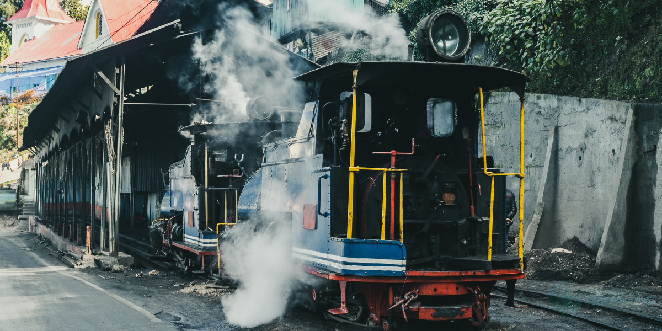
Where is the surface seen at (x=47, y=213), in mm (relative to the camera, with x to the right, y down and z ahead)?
(-15486, 2609, 29312)

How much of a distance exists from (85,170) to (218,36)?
7.21 m

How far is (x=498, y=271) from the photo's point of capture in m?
5.77

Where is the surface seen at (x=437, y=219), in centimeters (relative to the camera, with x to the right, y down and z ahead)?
(120, 61, 604)

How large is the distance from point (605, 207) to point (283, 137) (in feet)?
22.7

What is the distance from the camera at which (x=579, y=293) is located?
884 centimetres

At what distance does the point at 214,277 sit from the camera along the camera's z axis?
33.7 ft

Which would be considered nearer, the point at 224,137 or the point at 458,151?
the point at 458,151

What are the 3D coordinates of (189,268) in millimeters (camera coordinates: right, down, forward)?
(-3000, 2193, 11367)

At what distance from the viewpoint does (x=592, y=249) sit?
10.8 metres

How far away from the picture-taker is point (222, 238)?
9.52 metres

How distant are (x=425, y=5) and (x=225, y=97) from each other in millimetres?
10098

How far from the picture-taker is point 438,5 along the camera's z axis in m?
20.7

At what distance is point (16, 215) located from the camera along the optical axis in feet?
120

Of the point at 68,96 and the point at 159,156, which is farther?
the point at 159,156

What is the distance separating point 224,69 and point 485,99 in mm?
7448

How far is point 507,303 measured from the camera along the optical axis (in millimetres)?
6316

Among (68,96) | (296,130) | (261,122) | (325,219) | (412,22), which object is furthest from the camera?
(412,22)

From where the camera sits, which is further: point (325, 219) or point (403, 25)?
point (403, 25)

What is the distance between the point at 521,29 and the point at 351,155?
9.34m

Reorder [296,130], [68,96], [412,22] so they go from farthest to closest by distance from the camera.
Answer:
[412,22], [68,96], [296,130]

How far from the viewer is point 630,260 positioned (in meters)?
9.94

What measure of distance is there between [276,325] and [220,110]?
9708mm
